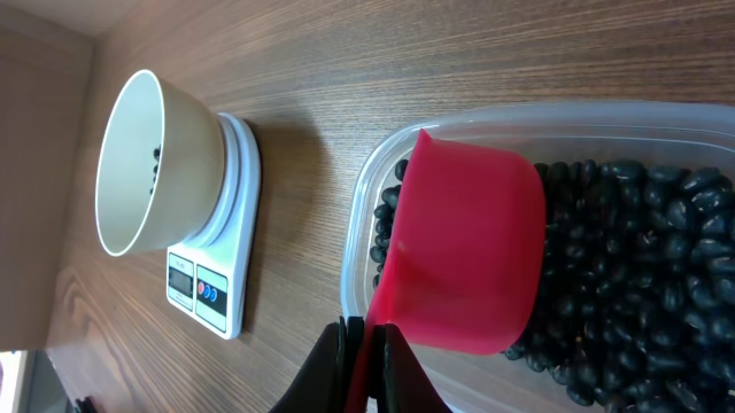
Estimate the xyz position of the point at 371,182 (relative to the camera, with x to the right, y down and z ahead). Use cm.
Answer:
(0.4, -1.1, 18.3)

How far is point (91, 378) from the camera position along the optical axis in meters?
0.657

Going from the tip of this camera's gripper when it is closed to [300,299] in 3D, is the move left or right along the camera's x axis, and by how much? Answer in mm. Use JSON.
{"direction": "left", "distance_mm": 53}

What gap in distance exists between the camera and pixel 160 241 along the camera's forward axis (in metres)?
0.314

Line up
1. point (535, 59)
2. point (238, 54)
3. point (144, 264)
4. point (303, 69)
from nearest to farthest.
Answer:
point (535, 59) → point (303, 69) → point (238, 54) → point (144, 264)

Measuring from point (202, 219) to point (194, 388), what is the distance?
0.212 meters

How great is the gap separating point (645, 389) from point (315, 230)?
0.235 meters

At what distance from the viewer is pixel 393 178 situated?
179mm

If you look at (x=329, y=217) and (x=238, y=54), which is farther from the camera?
(x=238, y=54)

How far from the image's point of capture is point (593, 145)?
13.7cm

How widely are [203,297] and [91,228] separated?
21.31 inches

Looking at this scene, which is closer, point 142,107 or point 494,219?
point 494,219

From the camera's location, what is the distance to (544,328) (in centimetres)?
15.6

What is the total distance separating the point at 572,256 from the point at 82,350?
2.882 feet

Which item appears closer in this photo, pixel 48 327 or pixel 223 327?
pixel 223 327

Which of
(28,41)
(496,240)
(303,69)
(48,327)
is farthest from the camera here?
(48,327)

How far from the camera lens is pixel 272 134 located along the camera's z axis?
366 mm

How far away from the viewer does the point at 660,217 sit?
12.8cm

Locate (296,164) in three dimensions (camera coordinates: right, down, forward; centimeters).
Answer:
(-6.0, -3.7, 33.5)

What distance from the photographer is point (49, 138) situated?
0.883 metres

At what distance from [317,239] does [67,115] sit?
0.942 meters

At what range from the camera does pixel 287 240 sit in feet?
1.090

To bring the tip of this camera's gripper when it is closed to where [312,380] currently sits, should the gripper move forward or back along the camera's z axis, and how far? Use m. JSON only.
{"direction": "back", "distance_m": 0.030}

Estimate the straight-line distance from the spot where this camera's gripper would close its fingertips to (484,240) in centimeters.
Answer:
5.5

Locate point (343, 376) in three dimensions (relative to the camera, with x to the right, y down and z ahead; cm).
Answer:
(-0.4, 3.5, 7.6)

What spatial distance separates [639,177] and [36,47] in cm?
117.0

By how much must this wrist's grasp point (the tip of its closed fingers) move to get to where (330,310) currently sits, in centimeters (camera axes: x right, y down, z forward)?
(-2.6, 4.7, 19.6)
